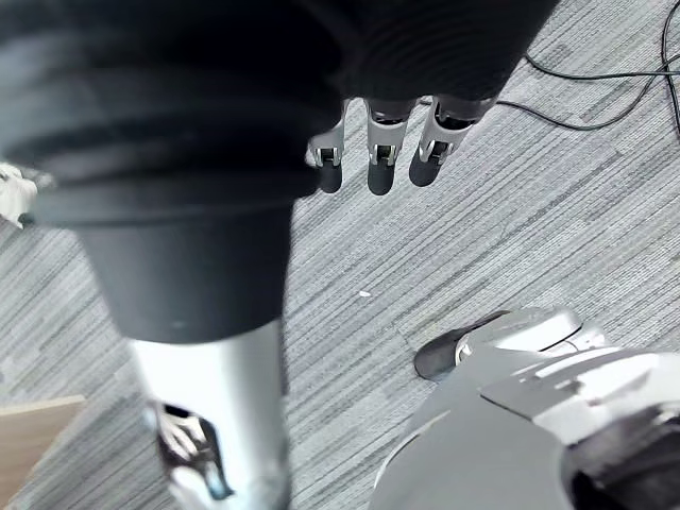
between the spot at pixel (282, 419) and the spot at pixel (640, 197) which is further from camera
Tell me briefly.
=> The spot at pixel (640, 197).
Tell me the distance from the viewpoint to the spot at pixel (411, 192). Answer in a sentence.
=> The depth is 610 millimeters.
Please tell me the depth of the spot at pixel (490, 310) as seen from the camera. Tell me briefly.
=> About 558 millimeters from the camera.
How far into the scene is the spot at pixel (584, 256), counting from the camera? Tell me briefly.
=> Somewhere near 519 millimeters.
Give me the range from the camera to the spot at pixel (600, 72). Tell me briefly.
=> 527 millimeters, roughly.
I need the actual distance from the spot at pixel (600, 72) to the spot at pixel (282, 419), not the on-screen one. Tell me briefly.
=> Looks like 750 millimeters.
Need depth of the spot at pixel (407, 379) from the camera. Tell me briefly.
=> About 588 millimeters from the camera.
